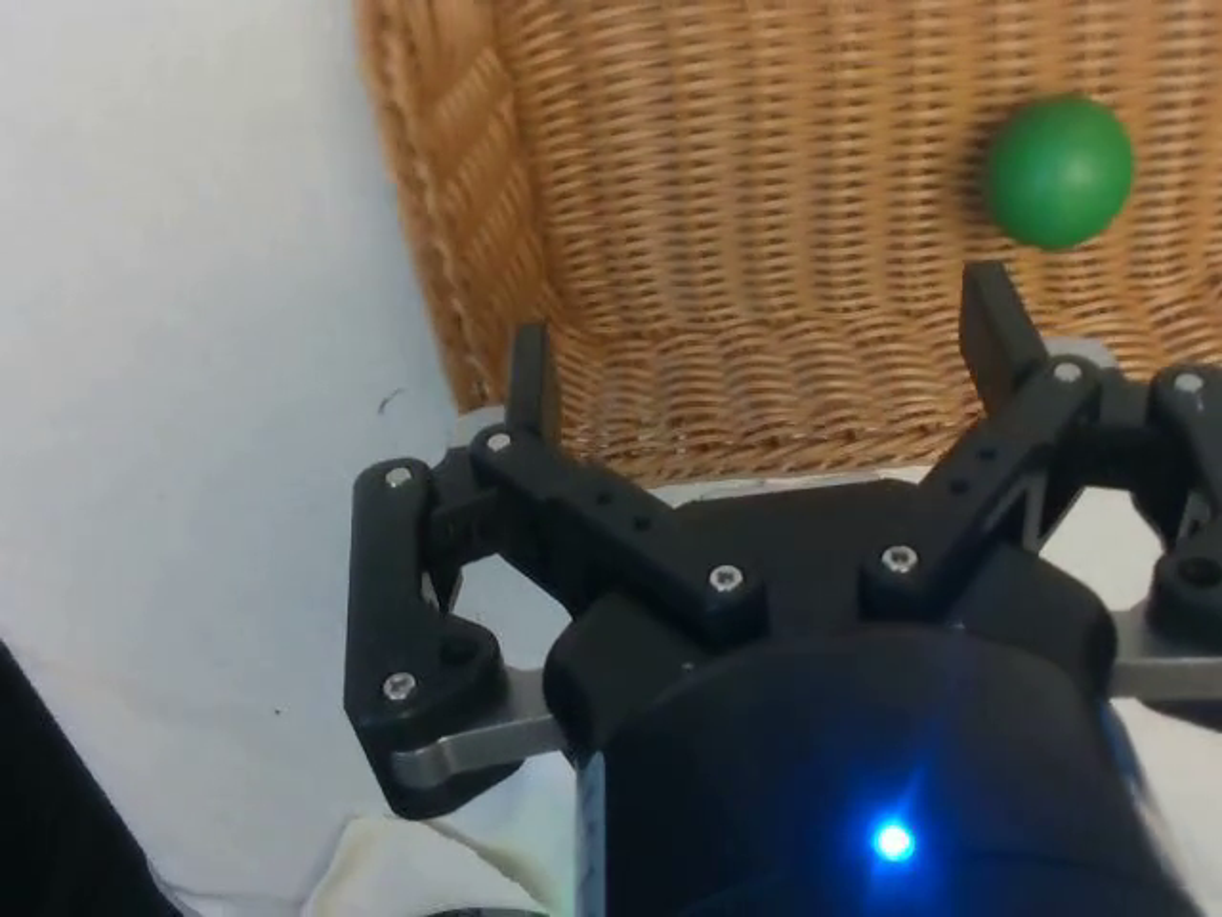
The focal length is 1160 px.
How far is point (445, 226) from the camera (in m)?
0.344
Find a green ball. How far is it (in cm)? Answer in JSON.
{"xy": [1058, 170], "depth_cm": 33.6}
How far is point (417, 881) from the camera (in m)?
0.660
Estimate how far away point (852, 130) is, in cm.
37.1
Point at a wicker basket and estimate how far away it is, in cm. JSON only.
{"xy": [722, 190], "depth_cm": 38.6}
